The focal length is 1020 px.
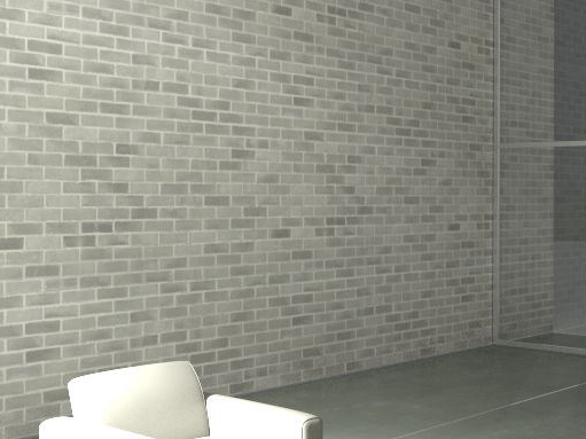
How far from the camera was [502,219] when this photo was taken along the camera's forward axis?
1022cm

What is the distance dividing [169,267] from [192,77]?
53.7 inches

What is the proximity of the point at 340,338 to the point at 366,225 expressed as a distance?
3.29ft

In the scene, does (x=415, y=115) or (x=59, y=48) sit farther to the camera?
(x=415, y=115)

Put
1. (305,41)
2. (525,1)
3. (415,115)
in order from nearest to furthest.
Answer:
1. (305,41)
2. (415,115)
3. (525,1)

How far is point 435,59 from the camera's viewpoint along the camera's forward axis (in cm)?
948

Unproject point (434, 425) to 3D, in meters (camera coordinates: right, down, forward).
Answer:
(0.93, 1.35, 6.73)

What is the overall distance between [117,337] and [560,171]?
4946 millimetres

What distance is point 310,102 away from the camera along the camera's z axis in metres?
8.19

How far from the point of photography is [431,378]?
332 inches

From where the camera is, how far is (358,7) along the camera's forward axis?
8.62m

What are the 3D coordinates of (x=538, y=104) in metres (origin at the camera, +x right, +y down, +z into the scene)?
(2.41, -1.13, 9.93)

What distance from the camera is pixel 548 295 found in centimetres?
990

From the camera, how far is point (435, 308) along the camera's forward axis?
31.4 feet

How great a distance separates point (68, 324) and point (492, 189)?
5195 millimetres

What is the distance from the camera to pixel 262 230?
781cm

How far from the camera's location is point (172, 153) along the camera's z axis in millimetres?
7126

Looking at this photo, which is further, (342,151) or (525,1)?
(525,1)

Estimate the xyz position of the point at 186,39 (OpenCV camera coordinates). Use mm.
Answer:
(-758, -1281, 7192)

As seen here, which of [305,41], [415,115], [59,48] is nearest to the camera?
[59,48]

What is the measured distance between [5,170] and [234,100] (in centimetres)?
201

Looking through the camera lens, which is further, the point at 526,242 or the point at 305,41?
the point at 526,242

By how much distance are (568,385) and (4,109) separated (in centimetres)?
486
